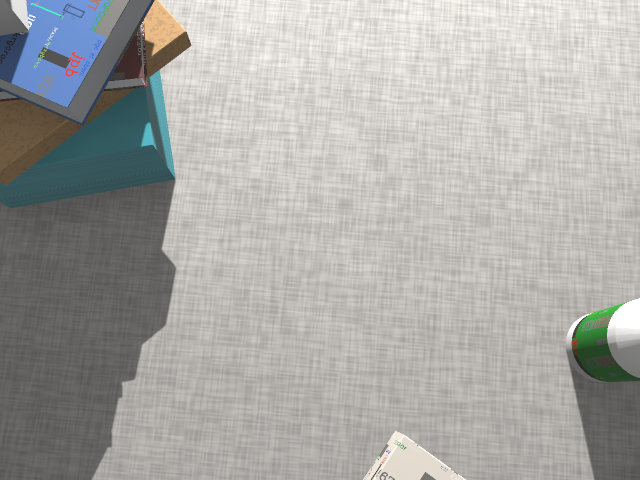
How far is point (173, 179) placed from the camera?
64.4 centimetres

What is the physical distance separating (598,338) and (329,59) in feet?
1.18

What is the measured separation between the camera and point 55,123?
1.759 ft

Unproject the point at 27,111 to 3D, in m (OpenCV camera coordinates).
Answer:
(-0.232, -0.102, 0.538)

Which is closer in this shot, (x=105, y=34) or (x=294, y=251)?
(x=105, y=34)

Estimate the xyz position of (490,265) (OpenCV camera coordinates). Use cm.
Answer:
(15.7, 2.4, 62.7)

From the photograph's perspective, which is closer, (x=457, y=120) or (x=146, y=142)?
(x=146, y=142)

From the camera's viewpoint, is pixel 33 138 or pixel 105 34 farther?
pixel 33 138

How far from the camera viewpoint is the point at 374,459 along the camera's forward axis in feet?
1.93

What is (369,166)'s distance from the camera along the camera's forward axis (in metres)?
0.65

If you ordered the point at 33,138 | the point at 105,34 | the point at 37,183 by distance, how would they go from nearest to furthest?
the point at 105,34
the point at 33,138
the point at 37,183

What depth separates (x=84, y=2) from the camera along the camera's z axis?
1.650 feet

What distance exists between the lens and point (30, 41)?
496mm

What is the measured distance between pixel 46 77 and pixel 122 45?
67 millimetres

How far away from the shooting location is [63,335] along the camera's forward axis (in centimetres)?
61.3

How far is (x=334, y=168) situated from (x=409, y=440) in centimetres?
26.0

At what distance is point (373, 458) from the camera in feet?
1.93

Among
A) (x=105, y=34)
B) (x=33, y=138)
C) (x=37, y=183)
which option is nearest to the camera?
(x=105, y=34)

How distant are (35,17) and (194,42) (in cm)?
20.0

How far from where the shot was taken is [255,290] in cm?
62.2

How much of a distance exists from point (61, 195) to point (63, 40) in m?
0.18

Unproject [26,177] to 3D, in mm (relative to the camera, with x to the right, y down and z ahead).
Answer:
(-248, -53, 574)

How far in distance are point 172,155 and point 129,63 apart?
135 millimetres
